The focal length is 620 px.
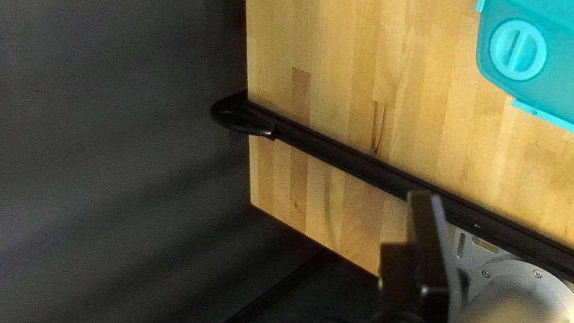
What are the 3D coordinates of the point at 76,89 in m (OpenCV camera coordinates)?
(-0.242, -0.084, 0.757)

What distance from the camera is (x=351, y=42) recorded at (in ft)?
2.014

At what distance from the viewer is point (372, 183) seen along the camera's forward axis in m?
0.637

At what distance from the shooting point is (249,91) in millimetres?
759

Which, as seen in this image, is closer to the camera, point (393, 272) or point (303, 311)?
point (393, 272)

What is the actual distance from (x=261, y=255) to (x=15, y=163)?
48.8 cm

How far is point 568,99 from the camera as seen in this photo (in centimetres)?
39.1

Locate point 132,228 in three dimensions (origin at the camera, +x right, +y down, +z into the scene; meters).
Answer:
(-0.209, 0.093, 0.879)

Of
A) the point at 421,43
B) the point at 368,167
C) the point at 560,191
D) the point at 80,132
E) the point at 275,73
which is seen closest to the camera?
the point at 560,191

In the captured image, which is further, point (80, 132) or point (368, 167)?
point (80, 132)

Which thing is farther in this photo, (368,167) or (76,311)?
(76,311)

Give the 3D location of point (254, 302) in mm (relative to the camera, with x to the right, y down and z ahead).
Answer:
(-55, 254, 1120)

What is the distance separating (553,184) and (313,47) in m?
0.287

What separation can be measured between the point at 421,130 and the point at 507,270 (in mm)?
156

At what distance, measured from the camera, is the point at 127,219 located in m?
0.869

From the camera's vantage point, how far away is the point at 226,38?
89.4cm

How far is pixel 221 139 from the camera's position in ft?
3.123

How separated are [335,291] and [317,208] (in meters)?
0.483

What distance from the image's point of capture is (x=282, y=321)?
1.117m

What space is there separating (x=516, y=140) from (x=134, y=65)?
1.616 ft

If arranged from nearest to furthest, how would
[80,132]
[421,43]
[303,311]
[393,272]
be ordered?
1. [393,272]
2. [421,43]
3. [80,132]
4. [303,311]

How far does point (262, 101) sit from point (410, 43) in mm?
238

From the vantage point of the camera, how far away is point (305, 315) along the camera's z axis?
3.724 feet
